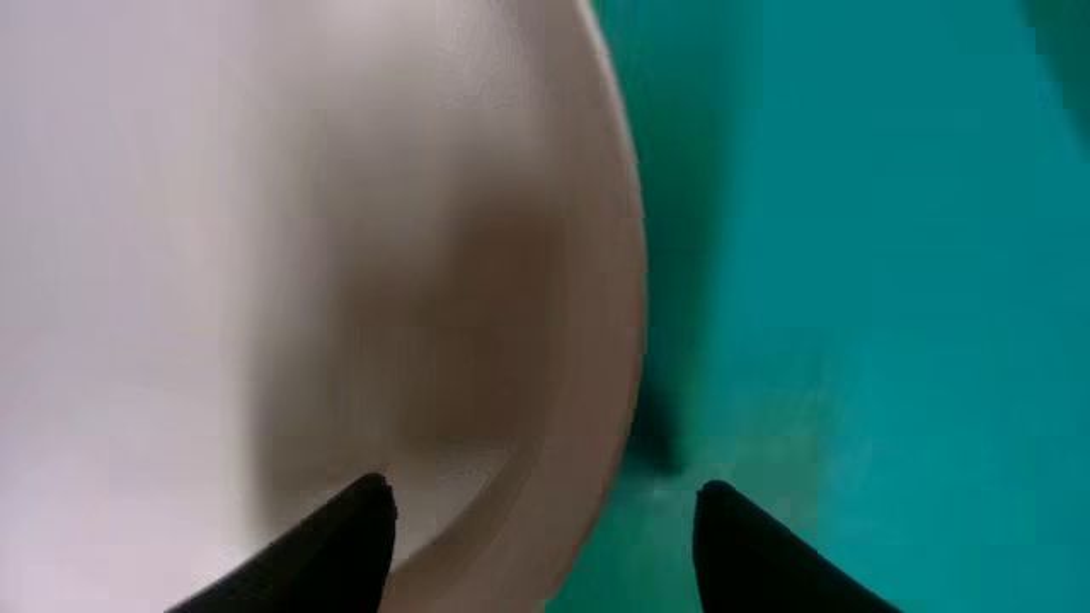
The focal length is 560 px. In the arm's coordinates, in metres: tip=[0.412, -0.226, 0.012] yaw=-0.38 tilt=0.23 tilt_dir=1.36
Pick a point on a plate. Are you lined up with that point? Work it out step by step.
Plate: pixel (256, 256)
Spot straight below the gripper: (543, 481)
Gap right in the image ≈ -0.051 m
Gap up in the image ≈ 0.041 m
Image right, in the arm's axes = (cos(yaw), sin(yaw)) = (cos(-0.38), sin(-0.38)) = (0.929, -0.371)
Image up, in the arm's axes = (-sin(yaw), cos(yaw)) = (0.371, 0.929)
Move = gap right · image right + gap up · image up = -0.051 · (0.929, -0.371) + 0.041 · (0.371, 0.929) = (-0.032, 0.057) m
Goal = tip + move = (0.412, -0.226) + (-0.032, 0.057) = (0.380, -0.169) m
Length of the move = √((-0.032)² + 0.057²) = 0.065 m
Lined up (within 0.02 m)? 0.065 ≥ 0.02, so no
